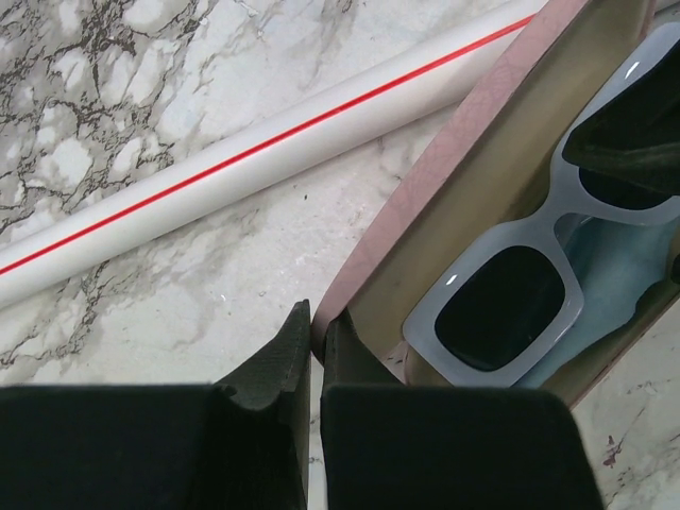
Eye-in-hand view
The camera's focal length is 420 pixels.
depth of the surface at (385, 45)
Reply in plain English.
I'd estimate 17.7 cm.
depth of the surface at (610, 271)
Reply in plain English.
I'd estimate 13.9 cm.
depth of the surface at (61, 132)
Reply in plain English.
I'd estimate 20.7 cm.
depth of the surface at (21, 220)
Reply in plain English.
I'd estimate 21.7 cm.
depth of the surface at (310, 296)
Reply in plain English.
I'd estimate 19.6 cm.
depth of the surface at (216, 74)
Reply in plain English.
I'd estimate 19.0 cm.
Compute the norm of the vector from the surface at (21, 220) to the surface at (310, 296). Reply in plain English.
About 16.0 cm, straight-line.
